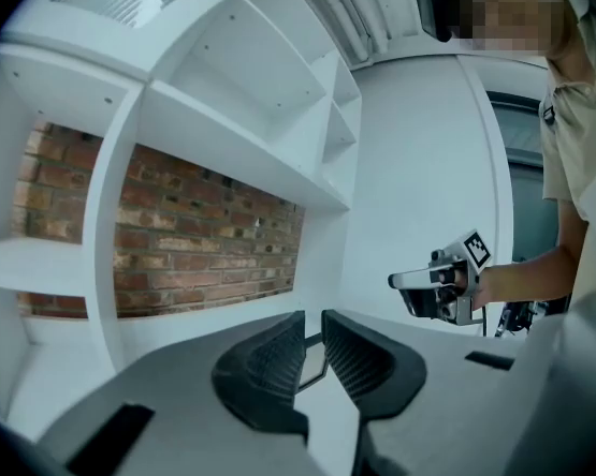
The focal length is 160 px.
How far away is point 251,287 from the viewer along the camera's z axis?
713 mm

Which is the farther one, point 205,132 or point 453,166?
point 453,166

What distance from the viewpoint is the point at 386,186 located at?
2.838 ft

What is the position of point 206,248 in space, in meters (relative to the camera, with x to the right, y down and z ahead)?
(-0.320, 0.036, 0.537)

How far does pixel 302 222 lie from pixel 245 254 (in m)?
0.404

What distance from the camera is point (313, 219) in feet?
2.556

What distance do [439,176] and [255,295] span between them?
1.161 metres

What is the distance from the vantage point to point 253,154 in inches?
12.57

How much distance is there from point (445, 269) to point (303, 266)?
24.91 inches

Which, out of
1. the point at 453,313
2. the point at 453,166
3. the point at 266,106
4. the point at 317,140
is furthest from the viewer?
the point at 453,166

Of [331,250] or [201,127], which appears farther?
[331,250]

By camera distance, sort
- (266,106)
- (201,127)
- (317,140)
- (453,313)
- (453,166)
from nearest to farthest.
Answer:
(453,313) < (201,127) < (317,140) < (266,106) < (453,166)

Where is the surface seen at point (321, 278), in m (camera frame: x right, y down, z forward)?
(0.106, 0.185, 0.724)

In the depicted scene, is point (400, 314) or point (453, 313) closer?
point (453, 313)

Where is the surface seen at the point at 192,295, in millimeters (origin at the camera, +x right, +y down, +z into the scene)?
(-368, 200, 507)

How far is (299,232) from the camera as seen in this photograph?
940 millimetres

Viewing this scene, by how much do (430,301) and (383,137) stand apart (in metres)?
1.082

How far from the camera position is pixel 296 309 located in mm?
787

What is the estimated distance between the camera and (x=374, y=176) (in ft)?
2.991

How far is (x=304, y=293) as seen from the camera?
2.534 ft

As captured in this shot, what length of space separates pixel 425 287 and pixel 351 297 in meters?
0.785

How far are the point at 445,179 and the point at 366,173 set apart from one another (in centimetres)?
47.3

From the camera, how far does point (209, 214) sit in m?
0.531
